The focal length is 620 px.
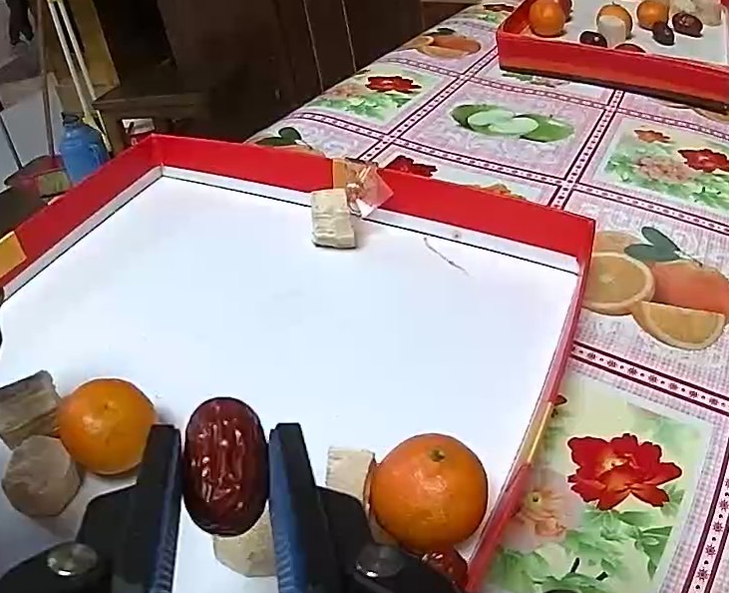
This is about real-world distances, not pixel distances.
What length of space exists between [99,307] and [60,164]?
6.873ft

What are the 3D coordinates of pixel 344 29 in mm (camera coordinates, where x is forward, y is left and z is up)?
(1484, 27, 683)

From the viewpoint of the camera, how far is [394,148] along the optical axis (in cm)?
38.5

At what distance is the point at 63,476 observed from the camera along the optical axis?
0.180 m

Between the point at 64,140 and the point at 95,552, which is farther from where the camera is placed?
the point at 64,140

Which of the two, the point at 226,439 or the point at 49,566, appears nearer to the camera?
the point at 49,566

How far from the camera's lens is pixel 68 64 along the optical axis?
187.4 cm

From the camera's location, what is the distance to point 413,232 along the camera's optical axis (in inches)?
11.97

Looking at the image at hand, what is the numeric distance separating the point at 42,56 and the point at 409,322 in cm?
221.1

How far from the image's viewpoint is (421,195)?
296mm

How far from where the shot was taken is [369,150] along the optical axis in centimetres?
38.4

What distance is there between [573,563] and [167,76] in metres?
1.608

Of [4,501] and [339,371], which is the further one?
[339,371]

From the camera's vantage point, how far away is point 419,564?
0.079 metres

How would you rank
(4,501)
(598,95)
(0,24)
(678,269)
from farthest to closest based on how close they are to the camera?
(0,24), (598,95), (678,269), (4,501)

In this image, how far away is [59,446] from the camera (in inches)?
7.33

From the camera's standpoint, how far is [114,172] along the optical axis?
12.99 inches

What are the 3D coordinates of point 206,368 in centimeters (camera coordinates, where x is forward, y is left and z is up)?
(23.8, 6.2, -2.9)

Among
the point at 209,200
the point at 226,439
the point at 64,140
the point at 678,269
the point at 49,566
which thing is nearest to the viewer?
the point at 49,566

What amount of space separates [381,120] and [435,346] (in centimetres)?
22.1

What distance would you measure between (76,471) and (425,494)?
117 millimetres

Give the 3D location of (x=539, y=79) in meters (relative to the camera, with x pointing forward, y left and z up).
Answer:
(0.463, -0.148, 0.171)

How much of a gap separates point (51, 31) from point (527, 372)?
86.69 inches
